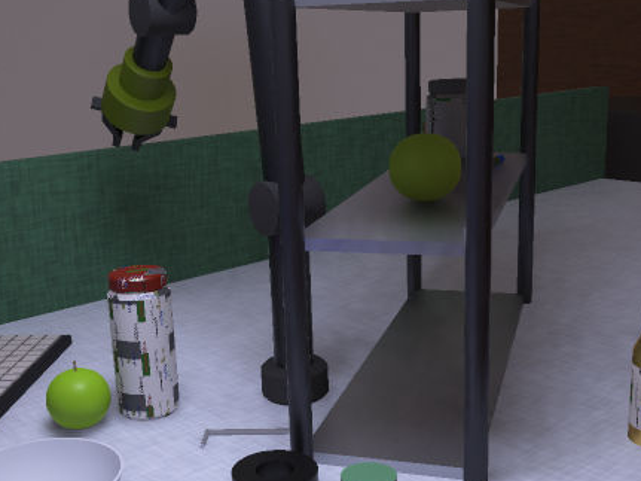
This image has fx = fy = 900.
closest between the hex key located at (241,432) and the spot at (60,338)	the hex key located at (241,432)
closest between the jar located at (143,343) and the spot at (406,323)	the jar located at (143,343)
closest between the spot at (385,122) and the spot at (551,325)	the spot at (551,325)
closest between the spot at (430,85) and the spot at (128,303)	the spot at (128,303)
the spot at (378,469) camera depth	47.7 centimetres
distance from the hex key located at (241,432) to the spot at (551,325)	46.4 centimetres
